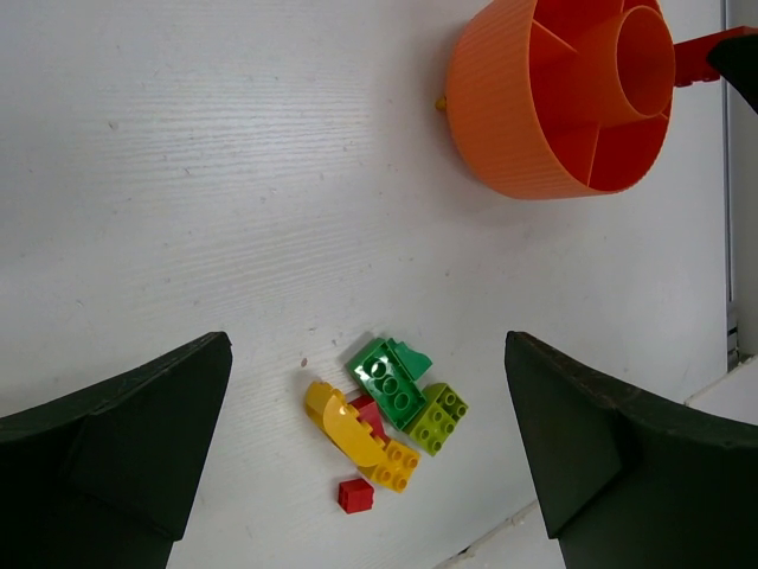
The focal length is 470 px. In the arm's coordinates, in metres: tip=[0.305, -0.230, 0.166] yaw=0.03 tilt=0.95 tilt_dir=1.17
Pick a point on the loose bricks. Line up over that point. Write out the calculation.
Loose bricks: at (389, 413)
Spot straight below the gripper: (247, 306)
Gap right in the picture ≈ 0.098 m
Gap up in the picture ≈ -0.081 m
Picture right, in the arm's axes = (cos(yaw), sin(yaw)) = (cos(0.03), sin(0.03)) = (1.000, 0.030)
Picture up, in the arm's axes = (-sin(yaw), cos(yaw)) = (-0.030, 1.000)
Move = gap right * picture right + gap up * picture up = 0.098 * (1.000, 0.030) + (-0.081) * (-0.030, 1.000) = (0.100, -0.078) m
New position = tip + move = (0.305, -0.230) + (0.100, -0.078) = (0.405, -0.308) m
Length of the move = sqrt(0.100^2 + (-0.078)^2) = 0.127 m
Lined up to begin with (within 0.02 m)? 0.127 >= 0.02, so no
